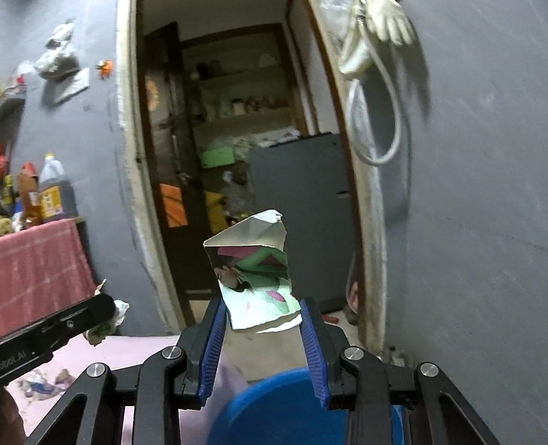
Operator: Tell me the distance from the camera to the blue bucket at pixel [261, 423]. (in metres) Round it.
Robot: 0.32
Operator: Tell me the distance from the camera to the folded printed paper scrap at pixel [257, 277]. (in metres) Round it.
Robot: 0.13
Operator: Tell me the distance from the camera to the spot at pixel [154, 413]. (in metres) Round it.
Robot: 0.05
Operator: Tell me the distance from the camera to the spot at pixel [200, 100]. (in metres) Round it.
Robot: 1.85
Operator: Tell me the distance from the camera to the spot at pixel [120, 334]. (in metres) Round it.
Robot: 0.77
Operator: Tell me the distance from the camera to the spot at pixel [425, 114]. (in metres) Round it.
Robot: 0.53
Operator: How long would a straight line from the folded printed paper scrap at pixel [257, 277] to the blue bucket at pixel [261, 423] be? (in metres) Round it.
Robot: 0.36
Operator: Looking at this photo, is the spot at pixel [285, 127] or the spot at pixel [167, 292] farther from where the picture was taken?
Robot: spot at pixel [285, 127]
